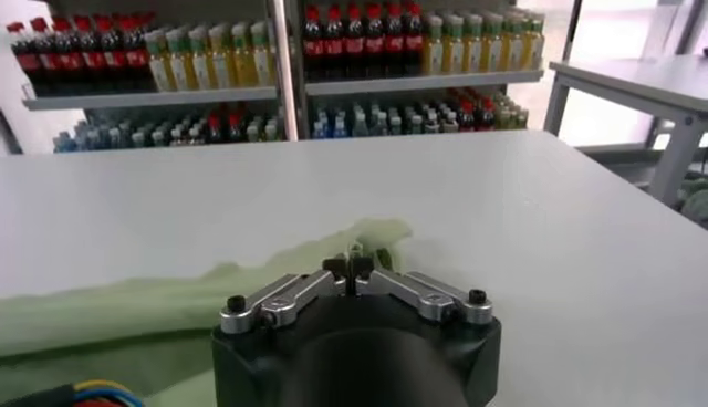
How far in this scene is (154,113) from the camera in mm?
1596

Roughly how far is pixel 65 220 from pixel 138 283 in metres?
0.17

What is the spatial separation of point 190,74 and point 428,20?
0.88m

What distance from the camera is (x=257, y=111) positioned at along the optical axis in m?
1.56

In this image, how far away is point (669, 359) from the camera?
8.76 inches

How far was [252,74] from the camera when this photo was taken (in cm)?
132.6

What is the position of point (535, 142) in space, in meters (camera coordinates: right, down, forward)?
(0.265, -0.098, 0.544)

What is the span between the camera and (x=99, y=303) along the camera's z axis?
0.27 meters

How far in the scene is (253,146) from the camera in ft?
1.86

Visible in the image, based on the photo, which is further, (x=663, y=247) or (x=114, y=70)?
(x=114, y=70)

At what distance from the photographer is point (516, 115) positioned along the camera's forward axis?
1457 millimetres

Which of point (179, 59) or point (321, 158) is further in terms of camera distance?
point (179, 59)

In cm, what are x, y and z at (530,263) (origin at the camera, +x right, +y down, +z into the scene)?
(14.4, 4.7, 30.5)

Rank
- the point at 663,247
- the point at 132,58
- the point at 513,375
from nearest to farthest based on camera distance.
the point at 513,375 < the point at 663,247 < the point at 132,58

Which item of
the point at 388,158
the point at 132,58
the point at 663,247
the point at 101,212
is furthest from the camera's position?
the point at 132,58

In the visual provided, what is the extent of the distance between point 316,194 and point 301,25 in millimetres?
1085

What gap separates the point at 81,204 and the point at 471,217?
44.1 cm

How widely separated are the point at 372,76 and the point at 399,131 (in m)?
0.23

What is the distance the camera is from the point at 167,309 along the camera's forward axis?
26.2 cm

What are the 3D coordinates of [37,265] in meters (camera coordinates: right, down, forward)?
(-0.288, 0.052, 0.327)

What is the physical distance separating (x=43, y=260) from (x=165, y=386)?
21.5cm

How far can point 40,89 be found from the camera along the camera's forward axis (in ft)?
4.28

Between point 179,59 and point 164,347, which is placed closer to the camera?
point 164,347
